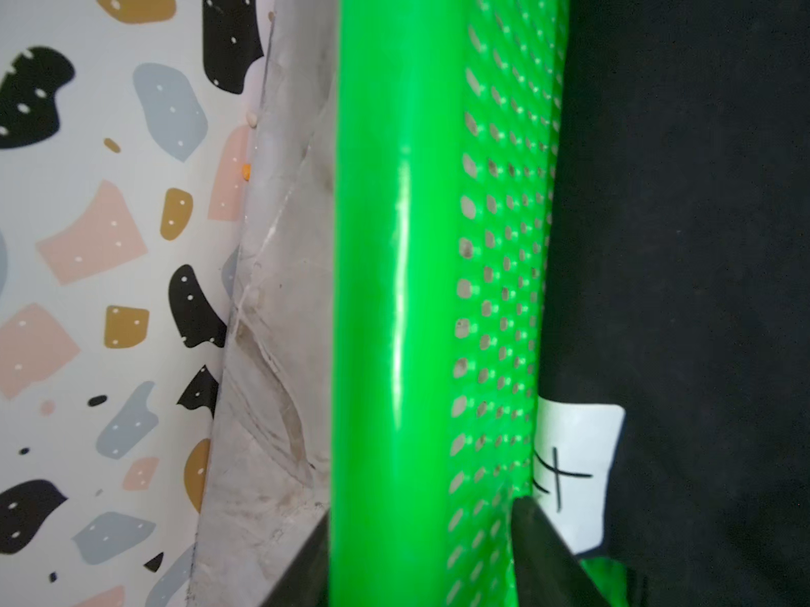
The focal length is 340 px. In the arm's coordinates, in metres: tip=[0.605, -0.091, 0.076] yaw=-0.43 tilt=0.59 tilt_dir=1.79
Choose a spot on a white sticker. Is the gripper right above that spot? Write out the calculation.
White sticker: at (581, 449)
Where the gripper would land: (465, 477)
Gap right in the picture ~ 0.036 m
Gap up in the picture ~ 0.014 m
Picture right, in the arm's axes = (cos(yaw), sin(yaw)) = (cos(-0.43), sin(-0.43)) = (0.909, -0.417)
Picture up, in the arm's axes = (-sin(yaw), cos(yaw)) = (0.417, 0.909)
Move = gap right * picture right + gap up * picture up = 0.036 * (0.909, -0.417) + 0.014 * (0.417, 0.909) = (0.039, -0.002) m
Target = tip + move = (0.605, -0.091) + (0.039, -0.002) = (0.644, -0.093) m
Distance to move = sqrt(0.039**2 + (-0.002)**2) = 0.039 m
Lined up (within 0.02 m)? 0.039 >= 0.02, so no
